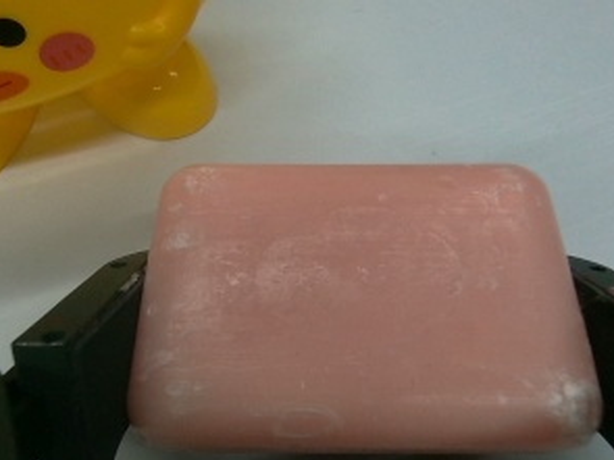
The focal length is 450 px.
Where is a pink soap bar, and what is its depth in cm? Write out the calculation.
Location: (361, 325)
Edge pixels: (142, 308), (577, 308)
Size in the image = 577 − 142 = 435 px
Real size ≈ 7.0 cm
Depth = focal length × real size / size in the image = 450 × 7.0 / 435 = 7.2 cm
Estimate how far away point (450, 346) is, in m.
0.07
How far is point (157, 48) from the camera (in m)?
0.10
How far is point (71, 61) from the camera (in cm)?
8.7
